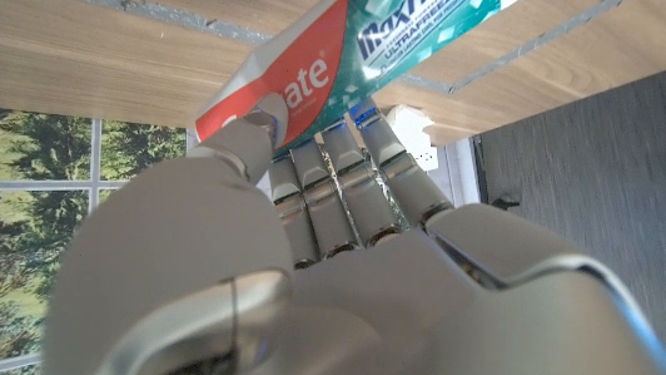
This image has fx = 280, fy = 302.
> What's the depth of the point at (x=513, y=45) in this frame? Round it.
28 centimetres
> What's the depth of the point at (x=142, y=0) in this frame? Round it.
21 centimetres
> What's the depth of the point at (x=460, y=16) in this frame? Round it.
11 centimetres
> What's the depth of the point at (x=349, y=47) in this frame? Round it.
11 centimetres
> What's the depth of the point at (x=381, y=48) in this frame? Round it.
11 centimetres
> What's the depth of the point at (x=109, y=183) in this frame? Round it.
41 centimetres
